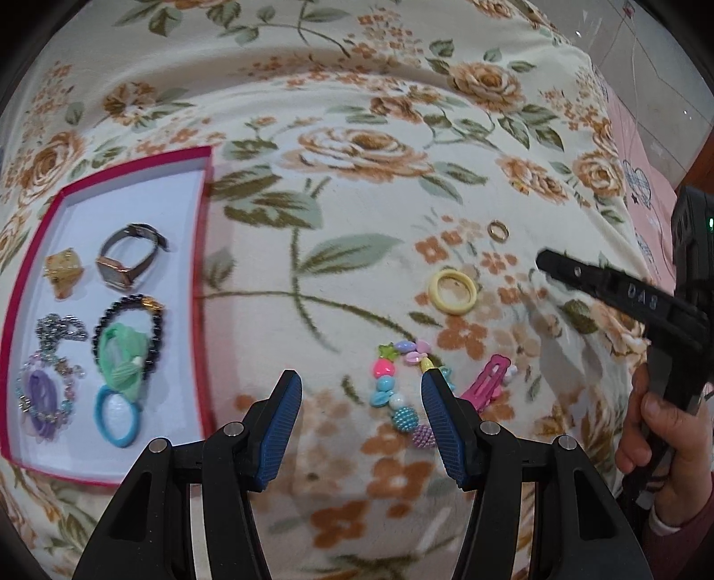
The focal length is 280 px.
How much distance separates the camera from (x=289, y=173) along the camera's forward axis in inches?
9.27

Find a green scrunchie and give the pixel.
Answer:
[122,357]

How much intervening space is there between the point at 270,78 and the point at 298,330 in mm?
434

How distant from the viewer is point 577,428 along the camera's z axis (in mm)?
144

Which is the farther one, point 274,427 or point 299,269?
point 299,269

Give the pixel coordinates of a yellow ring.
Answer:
(453, 290)

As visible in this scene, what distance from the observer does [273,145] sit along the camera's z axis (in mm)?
251

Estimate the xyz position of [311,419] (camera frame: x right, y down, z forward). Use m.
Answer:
(-0.027, 0.060, 0.136)

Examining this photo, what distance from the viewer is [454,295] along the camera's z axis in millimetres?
198

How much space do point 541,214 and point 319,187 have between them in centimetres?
27.4

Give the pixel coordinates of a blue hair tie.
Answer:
[116, 420]

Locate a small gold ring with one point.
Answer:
(499, 231)

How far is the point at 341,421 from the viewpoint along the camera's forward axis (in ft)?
0.450

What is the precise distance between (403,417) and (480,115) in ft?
1.802

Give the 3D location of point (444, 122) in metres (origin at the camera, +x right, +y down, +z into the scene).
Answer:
(0.133, -0.293, 0.355)

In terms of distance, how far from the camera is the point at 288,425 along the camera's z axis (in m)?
0.093

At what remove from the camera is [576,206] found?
340mm

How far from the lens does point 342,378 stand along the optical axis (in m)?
0.151

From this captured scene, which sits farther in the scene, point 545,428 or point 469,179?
point 469,179

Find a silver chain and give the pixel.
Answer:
(56, 333)

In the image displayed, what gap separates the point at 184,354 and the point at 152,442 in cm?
9.3

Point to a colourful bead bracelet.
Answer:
[388, 388]
